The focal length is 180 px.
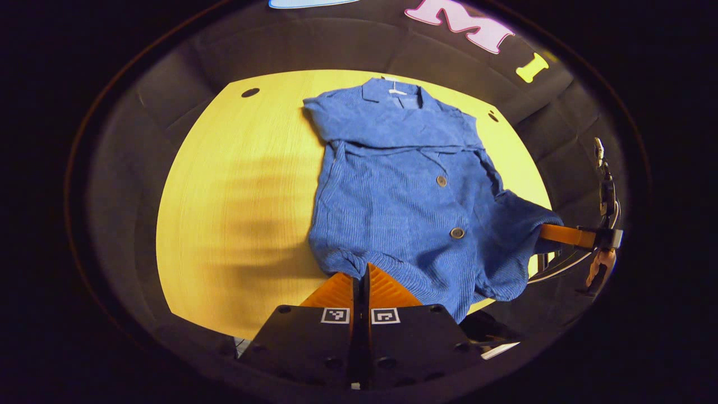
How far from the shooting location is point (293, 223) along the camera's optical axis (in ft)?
0.855

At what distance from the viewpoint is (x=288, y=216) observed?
26.3cm

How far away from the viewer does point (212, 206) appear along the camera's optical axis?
0.817ft

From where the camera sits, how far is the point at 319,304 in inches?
3.41

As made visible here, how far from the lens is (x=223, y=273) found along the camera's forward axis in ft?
0.701

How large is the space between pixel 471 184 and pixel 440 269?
0.206 m

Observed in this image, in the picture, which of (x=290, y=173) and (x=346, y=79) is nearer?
(x=290, y=173)

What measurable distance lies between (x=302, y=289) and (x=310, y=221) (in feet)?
0.382

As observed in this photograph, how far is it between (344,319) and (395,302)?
0.111 ft

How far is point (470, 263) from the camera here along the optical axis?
0.707ft

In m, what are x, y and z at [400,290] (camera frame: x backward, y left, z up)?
(-0.101, -0.026, -0.060)

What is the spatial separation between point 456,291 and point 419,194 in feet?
0.587

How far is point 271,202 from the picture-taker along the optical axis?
267mm

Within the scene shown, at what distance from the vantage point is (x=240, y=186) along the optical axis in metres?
0.270

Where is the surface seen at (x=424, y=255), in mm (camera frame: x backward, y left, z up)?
(-232, -92, -77)

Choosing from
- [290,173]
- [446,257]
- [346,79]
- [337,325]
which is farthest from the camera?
[346,79]

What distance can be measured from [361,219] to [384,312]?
0.610 ft

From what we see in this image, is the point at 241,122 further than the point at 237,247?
Yes

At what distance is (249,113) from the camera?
341 millimetres

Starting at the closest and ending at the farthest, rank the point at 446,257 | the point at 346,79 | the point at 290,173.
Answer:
1. the point at 446,257
2. the point at 290,173
3. the point at 346,79

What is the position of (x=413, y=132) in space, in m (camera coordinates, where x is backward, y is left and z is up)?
(-0.327, -0.111, 0.174)
